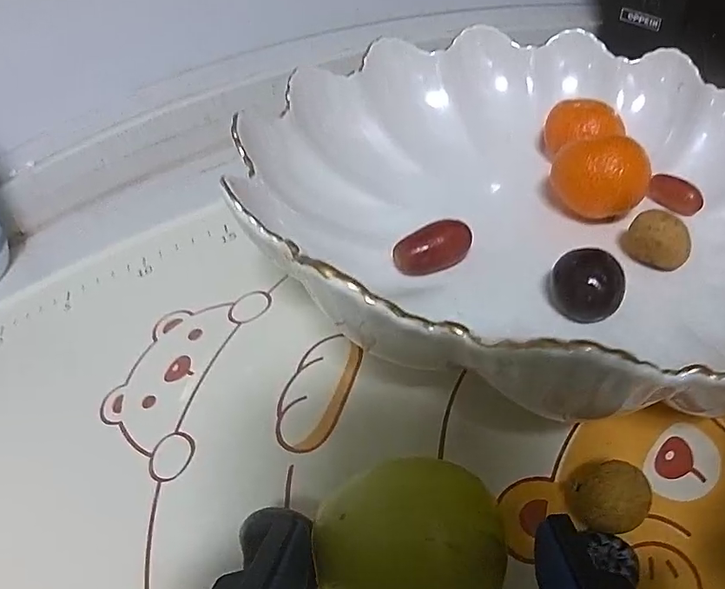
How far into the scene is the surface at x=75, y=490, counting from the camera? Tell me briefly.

Maybe 17.5 centimetres.

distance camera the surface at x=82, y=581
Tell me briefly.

14.6 centimetres from the camera.

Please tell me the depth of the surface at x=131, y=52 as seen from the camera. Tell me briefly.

Around 32.5 centimetres.

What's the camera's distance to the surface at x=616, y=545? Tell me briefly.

12.1 centimetres, roughly.

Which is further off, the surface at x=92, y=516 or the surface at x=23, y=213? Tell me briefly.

It's the surface at x=23, y=213.

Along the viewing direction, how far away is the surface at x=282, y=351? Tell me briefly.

Depth: 21.3 centimetres.

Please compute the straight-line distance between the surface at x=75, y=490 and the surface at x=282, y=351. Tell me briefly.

Close to 10.1 centimetres.

